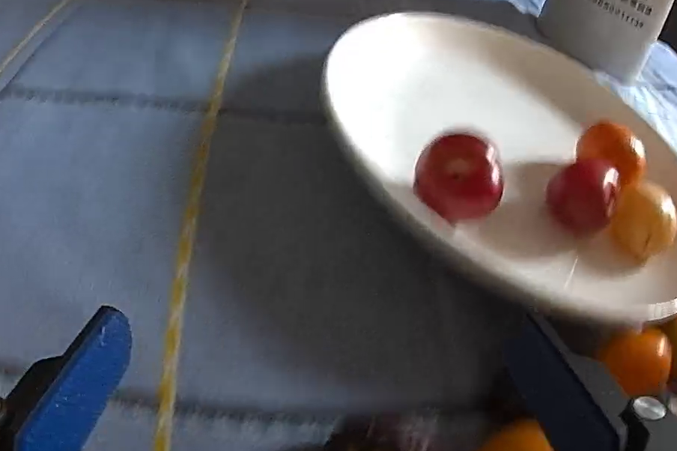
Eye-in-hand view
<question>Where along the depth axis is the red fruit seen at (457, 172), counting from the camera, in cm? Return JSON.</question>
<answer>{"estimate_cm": 18.4}</answer>
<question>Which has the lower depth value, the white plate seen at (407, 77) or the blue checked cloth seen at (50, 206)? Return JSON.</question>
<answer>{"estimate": "blue checked cloth"}</answer>
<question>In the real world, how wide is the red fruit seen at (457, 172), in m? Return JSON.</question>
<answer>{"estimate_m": 0.038}</answer>
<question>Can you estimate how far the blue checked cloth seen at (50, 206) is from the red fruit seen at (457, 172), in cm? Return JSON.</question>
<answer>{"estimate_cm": 18.1}</answer>
